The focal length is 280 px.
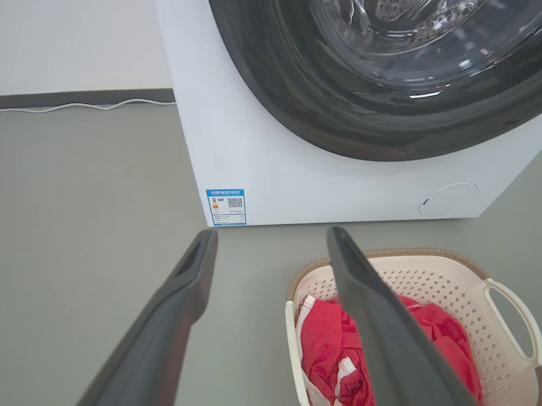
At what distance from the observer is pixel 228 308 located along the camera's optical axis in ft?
1.480

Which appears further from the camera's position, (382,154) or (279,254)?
(279,254)

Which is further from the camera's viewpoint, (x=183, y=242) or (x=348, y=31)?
(x=183, y=242)

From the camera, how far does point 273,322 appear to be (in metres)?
0.443

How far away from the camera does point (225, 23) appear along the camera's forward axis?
11.09 inches

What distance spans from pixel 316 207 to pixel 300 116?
213mm

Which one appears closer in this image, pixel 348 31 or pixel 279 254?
pixel 348 31

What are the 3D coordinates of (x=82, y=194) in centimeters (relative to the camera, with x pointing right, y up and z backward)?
(-39.8, 1.9, -58.4)

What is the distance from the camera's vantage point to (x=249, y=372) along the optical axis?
389 mm

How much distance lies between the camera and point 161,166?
67.0 cm

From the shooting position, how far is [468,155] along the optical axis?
0.426 metres

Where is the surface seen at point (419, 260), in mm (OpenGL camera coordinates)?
(220, -85, -397)

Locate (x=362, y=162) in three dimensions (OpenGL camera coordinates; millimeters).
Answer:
(144, 65, -433)

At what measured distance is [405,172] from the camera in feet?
1.480

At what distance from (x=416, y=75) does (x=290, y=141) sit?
0.593ft

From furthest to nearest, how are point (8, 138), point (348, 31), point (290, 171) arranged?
1. point (8, 138)
2. point (290, 171)
3. point (348, 31)

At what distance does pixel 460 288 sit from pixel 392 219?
18.8cm

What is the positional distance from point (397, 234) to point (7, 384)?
2.275 feet

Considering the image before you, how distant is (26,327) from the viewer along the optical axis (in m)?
0.395

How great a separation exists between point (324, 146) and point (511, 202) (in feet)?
2.089

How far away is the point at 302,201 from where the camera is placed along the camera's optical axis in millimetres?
500

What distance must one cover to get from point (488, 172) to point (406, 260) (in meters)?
0.224

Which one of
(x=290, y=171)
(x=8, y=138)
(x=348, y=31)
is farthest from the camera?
(x=8, y=138)
